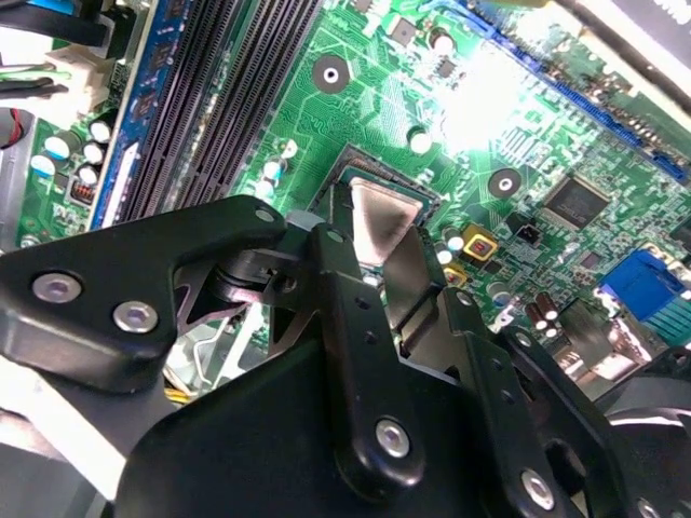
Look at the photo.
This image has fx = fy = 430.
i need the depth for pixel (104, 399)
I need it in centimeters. It's about 6.2 cm away.
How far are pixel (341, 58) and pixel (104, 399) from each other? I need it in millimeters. Straight line: 119 mm.
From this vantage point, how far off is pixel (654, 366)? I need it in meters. Somewhere near 0.139 m.
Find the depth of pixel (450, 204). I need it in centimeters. I'd estimate 16.7 cm.
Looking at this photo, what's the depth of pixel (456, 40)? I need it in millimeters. 134 mm, roughly.
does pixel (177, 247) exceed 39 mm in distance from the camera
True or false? true
